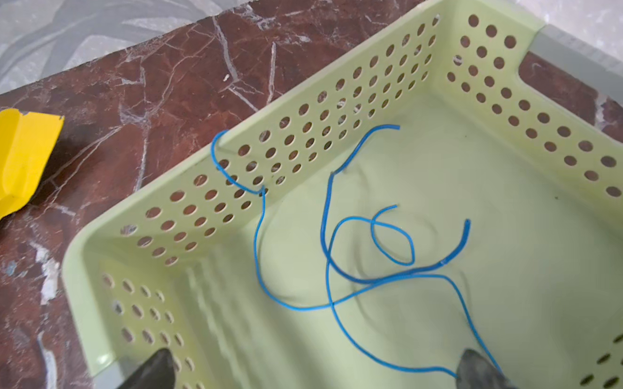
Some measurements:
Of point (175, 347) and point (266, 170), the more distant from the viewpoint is point (266, 170).
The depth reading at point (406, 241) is 223 mm.
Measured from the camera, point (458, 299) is 204 mm away.
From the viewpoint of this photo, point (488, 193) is 232 mm away.
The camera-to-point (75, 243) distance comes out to 155 mm.
